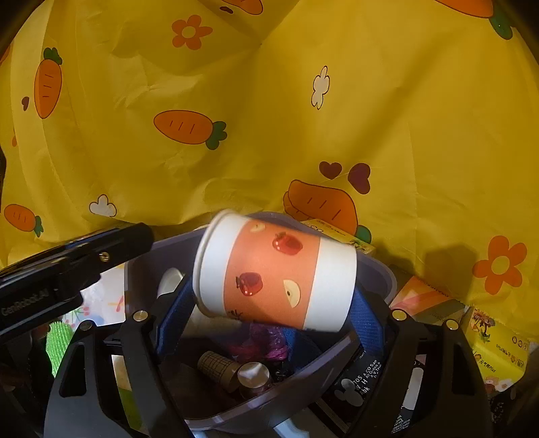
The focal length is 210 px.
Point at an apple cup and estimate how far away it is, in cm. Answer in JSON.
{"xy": [275, 275], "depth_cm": 9.7}
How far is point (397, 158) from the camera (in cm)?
22.8
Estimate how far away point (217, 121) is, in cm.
41.7
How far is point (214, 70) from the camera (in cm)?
35.0
